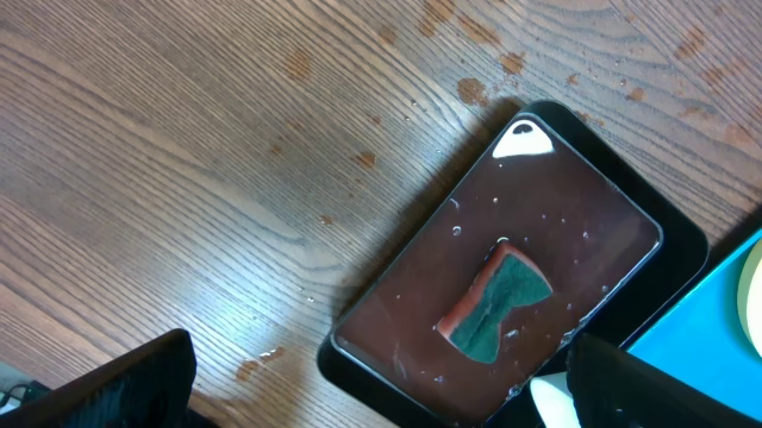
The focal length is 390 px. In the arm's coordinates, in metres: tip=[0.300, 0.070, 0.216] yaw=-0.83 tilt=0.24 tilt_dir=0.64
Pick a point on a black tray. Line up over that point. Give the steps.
Black tray: at (667, 257)
Where the gripper would land: (374, 196)
Offset right in the picture ~ 0.238 m
Offset up in the picture ~ -0.045 m
Picture right, in the arm's axes = (cos(yaw), sin(yaw)) = (cos(-0.83), sin(-0.83)) = (0.675, -0.738)
Picture up, in the arm's axes = (-sin(yaw), cos(yaw)) = (0.738, 0.675)
Move = offset right * picture right + offset up * picture up = 0.238 * (0.675, -0.738) + (-0.045) * (0.738, 0.675) = (0.127, -0.206) m
Target = tip + move = (0.300, 0.070) + (0.127, -0.206) = (0.427, -0.136) m
Distance to move = sqrt(0.127**2 + (-0.206)**2) = 0.242 m
Already lined up (within 0.02 m)? 0.242 >= 0.02, so no
